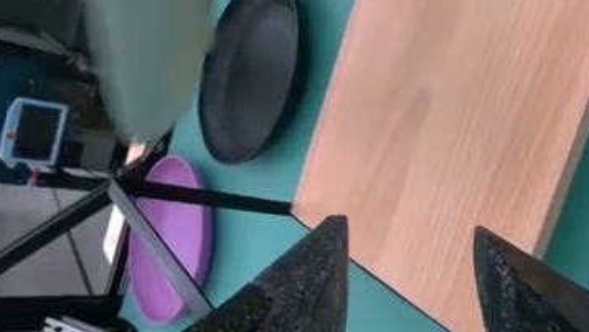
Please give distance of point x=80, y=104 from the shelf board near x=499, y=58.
Roughly 261.2cm in a straight line.
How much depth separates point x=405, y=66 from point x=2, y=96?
It's 206.4cm farther away.
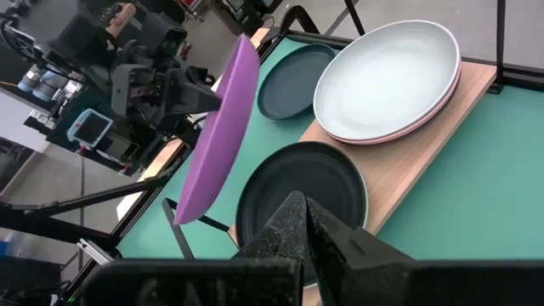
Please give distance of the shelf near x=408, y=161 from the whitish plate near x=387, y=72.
Roughly 13.8cm in a straight line.
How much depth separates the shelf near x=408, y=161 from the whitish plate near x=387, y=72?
It's 5.4cm farther away.
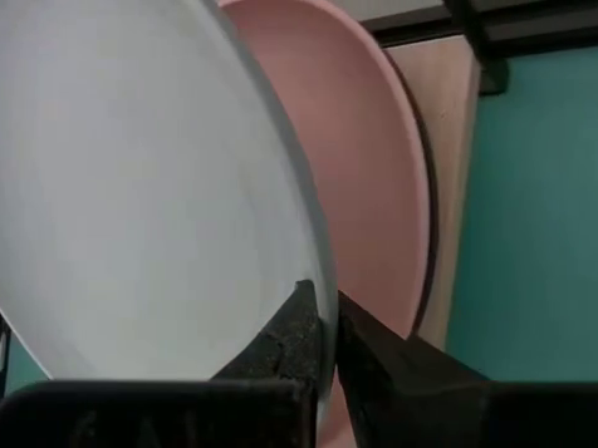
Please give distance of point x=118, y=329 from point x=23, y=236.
Roughly 6.3cm in a straight line.
